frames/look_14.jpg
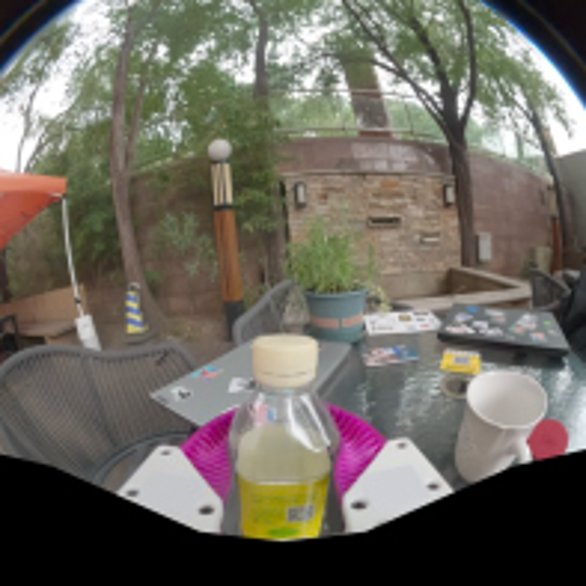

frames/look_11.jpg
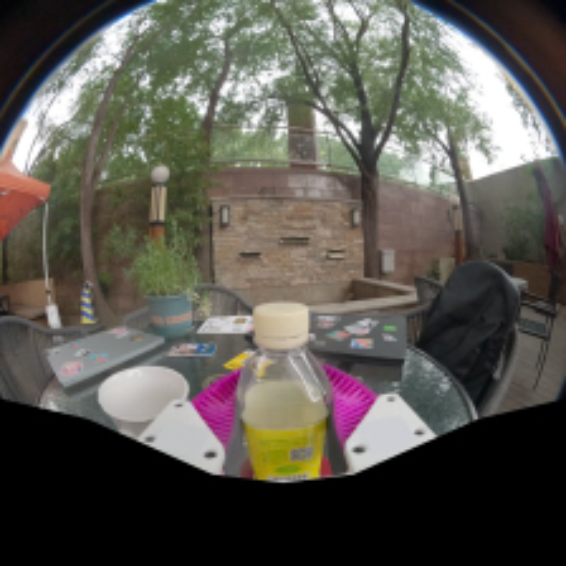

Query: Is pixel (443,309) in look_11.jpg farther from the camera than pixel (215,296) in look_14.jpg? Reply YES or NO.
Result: NO
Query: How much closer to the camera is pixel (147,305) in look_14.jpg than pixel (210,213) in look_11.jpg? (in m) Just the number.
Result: 0.54
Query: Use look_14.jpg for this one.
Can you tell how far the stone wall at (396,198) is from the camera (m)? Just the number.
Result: 3.24
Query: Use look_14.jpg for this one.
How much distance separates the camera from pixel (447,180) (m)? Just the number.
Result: 3.15
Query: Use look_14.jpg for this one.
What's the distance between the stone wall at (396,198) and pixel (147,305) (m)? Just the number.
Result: 3.50
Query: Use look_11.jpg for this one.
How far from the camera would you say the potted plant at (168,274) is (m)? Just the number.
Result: 0.56
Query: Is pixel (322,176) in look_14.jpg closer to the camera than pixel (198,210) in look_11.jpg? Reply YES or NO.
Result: NO
